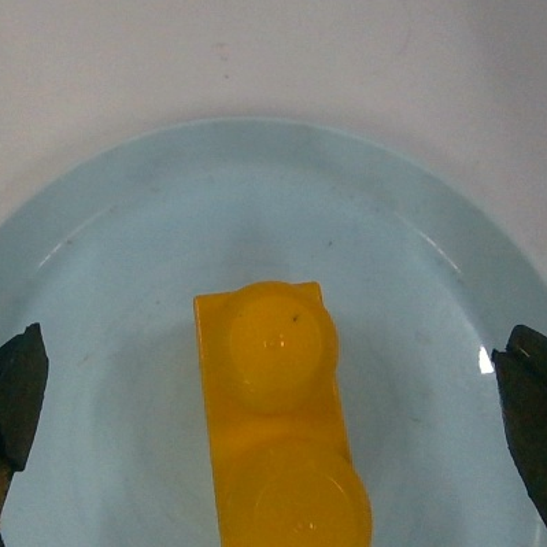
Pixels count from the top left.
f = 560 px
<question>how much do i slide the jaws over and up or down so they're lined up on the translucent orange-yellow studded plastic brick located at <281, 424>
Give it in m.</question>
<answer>Right by 0.004 meters, down by 0.018 meters.</answer>
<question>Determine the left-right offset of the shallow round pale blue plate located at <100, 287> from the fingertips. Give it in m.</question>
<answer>Left by 0.043 meters.</answer>
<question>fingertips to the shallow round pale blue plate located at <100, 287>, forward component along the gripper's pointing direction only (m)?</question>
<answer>0.061 meters.</answer>
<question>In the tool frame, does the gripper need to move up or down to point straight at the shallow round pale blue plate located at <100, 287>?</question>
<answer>Down.</answer>
